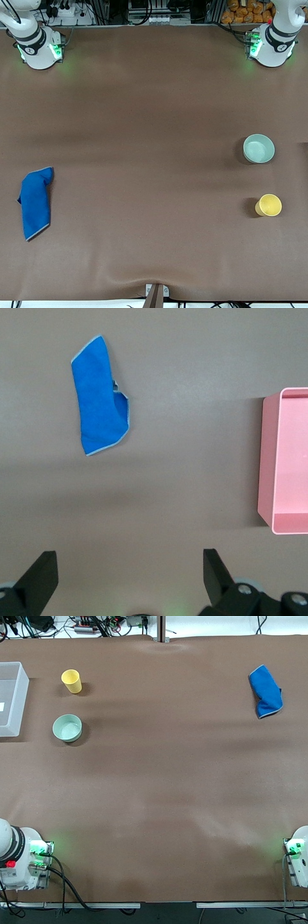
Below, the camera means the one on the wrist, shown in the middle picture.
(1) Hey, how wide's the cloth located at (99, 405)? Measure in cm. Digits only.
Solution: 10.4
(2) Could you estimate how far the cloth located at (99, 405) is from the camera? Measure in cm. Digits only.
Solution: 59.6
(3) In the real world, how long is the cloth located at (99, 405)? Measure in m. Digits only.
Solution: 0.262
